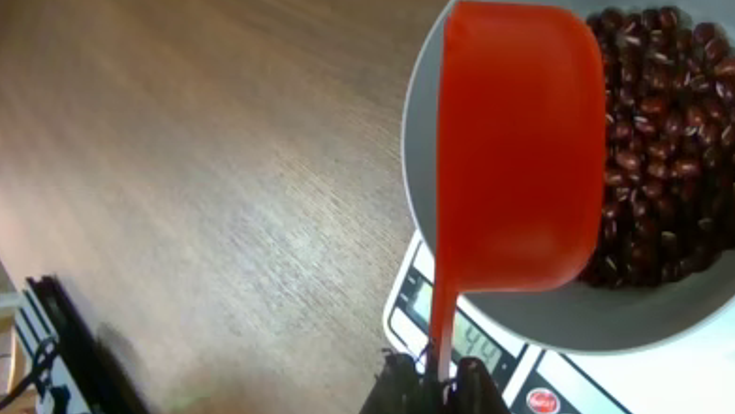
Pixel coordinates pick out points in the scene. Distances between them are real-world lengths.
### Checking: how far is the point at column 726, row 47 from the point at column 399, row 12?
18.5 cm.

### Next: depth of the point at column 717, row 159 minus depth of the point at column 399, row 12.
-15.1 cm.

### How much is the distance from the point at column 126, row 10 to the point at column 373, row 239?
33.6 cm.

